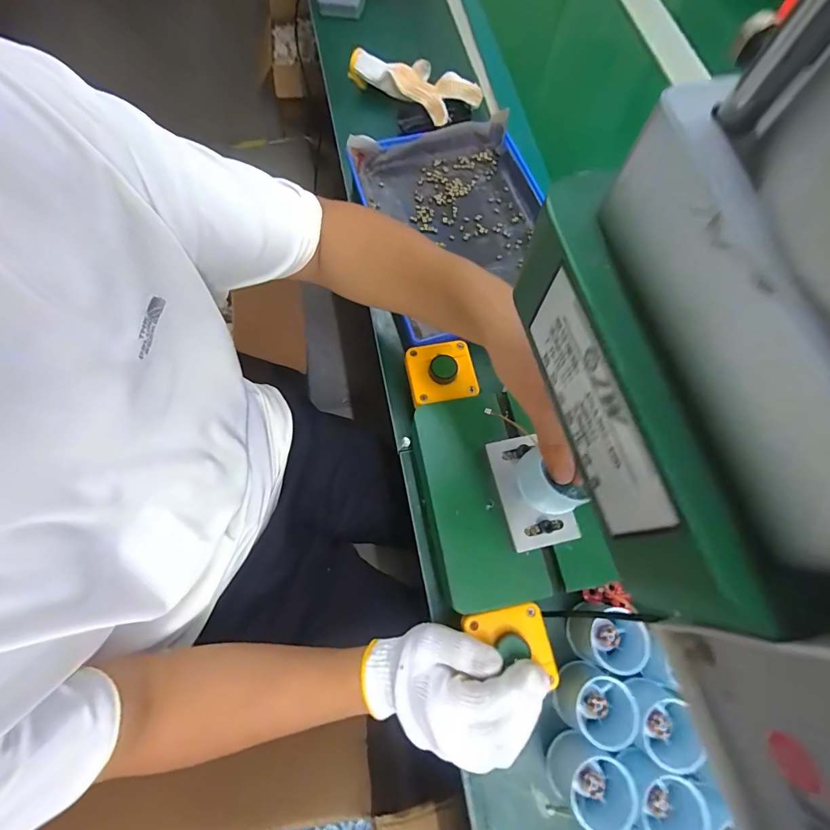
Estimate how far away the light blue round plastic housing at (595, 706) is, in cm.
35.9
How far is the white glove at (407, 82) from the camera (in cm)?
62.4
